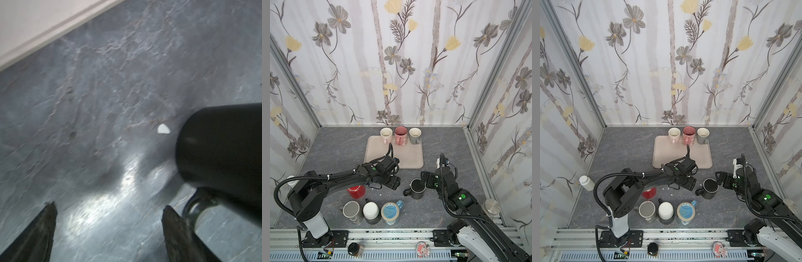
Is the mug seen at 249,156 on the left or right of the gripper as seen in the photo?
right
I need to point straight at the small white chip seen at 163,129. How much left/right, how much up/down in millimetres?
right: 52 millimeters; up: 22 millimeters
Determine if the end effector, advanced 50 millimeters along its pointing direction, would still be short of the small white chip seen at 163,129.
yes
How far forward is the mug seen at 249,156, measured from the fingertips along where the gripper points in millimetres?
approx. 7 millimeters
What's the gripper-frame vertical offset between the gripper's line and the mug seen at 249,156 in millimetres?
up: 35 millimeters
